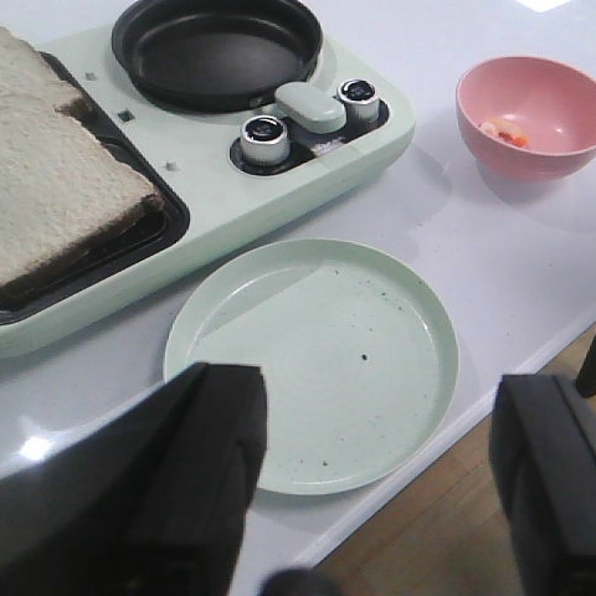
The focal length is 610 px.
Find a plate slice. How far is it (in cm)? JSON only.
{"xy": [348, 334], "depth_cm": 41.6}
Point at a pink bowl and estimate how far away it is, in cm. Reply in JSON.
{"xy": [565, 114], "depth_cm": 54.8}
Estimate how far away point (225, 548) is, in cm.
8.6
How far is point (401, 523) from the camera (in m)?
1.10
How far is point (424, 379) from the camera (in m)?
0.40
